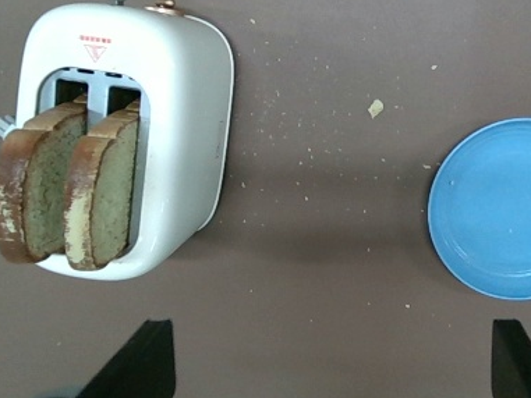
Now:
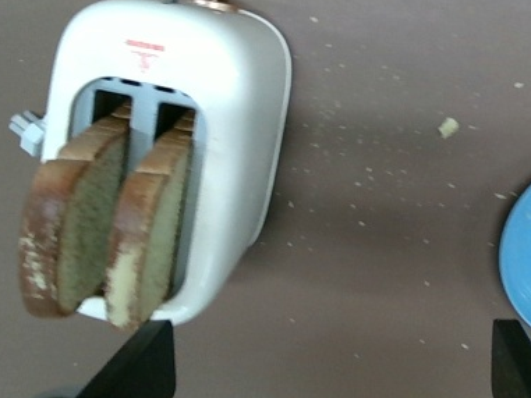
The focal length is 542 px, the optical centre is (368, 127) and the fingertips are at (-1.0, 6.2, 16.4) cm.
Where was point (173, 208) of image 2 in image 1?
[124, 172]
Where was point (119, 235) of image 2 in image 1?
[72, 184]
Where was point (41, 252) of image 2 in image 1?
[10, 201]
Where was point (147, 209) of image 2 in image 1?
[95, 162]
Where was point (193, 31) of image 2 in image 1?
[134, 26]
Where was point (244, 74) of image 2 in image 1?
[179, 59]
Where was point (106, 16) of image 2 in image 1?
[62, 17]
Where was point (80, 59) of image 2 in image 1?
[42, 53]
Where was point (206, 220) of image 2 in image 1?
[154, 183]
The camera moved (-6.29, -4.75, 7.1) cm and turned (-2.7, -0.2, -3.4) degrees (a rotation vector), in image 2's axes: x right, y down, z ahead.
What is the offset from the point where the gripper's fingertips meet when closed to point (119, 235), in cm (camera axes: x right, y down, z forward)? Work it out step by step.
Same point in image 1: (72, 184)
Lens distortion: small
Corrected for the turn = (72, 184) rotated by (2.7, 0.2, 3.4) degrees = (73, 141)
Disparity in y = 141 - 235 = -94 px
Pixels from centre = 141 - 127 = 14 px
Depth = (focal length · move down - pixels from centre · move ahead) / disparity = (542 · (-4.75) - 14 · 7.1) / (-94) = (-2574.5 - 99.4) / (-94) = -2673.9 / (-94) = 28.4 cm
Right of the camera ≈ -13.2 cm
Down from the camera ≈ 5.8 cm
Offset = (right, down, depth) - fingertips = (-13.2, 5.8, 28.4) - (-1.0, 6.2, 16.4) = (-12.2, -0.4, 12.0) cm
Between the fingers? no
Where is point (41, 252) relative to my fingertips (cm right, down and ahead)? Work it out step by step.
Same point in image 1: (10, 201)
Lens distortion: small
Corrected for the turn = (10, 201) rotated by (2.7, 0.2, 3.4) degrees = (11, 154)
Disparity in y = 154 - 252 = -98 px
Pixels from centre = 154 - 127 = 27 px
Depth = (focal length · move down - pixels from centre · move ahead) / disparity = (542 · (-4.75) - 27 · 7.1) / (-98) = (-2574.5 - 191.7) / (-98) = -2766.2 / (-98) = 28.2 cm
Right of the camera ≈ -17.2 cm
Down from the camera ≈ 6.6 cm
Offset = (right, down, depth) - fingertips = (-17.2, 6.6, 28.2) - (-1.0, 6.2, 16.4) = (-16.2, 0.4, 11.8) cm
Between the fingers? no
